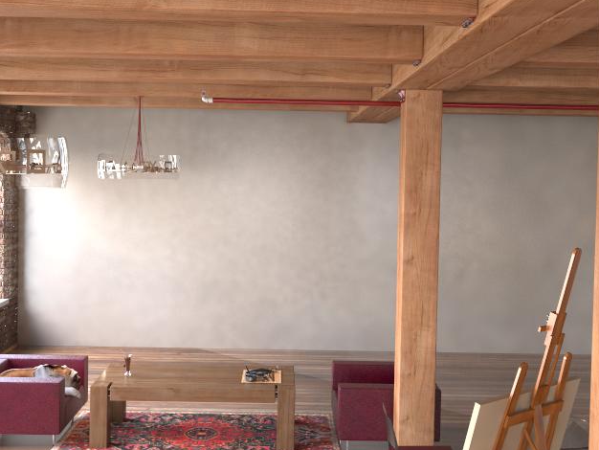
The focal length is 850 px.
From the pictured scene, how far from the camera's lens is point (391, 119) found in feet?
34.2

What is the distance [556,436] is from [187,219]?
824cm

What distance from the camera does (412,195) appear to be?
6.76 metres

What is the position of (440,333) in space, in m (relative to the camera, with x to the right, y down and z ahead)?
(1.91, 1.47, 11.58)

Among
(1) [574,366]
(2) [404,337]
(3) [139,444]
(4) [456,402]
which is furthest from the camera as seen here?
(1) [574,366]

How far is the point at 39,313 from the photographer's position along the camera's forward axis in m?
11.4

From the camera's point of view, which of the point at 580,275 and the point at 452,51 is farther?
the point at 580,275

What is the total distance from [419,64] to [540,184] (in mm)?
6613

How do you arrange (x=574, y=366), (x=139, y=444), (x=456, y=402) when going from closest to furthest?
(x=139, y=444)
(x=456, y=402)
(x=574, y=366)

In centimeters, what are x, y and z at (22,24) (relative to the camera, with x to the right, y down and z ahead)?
(-171, -123, 517)

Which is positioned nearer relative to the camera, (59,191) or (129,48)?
(129,48)

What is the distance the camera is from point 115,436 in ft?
25.0

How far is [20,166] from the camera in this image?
3.63 meters

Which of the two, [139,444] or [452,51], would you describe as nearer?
[452,51]

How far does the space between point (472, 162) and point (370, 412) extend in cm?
518

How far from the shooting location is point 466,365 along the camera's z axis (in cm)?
1084

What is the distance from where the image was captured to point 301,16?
388cm

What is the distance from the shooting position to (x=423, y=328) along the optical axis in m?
6.83

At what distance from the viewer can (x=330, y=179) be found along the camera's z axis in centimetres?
1141

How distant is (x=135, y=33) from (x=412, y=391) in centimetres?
358

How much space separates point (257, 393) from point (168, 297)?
444 centimetres

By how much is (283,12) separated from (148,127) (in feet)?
25.5

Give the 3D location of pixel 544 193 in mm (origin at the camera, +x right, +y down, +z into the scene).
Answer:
(3318, -423, 11492)
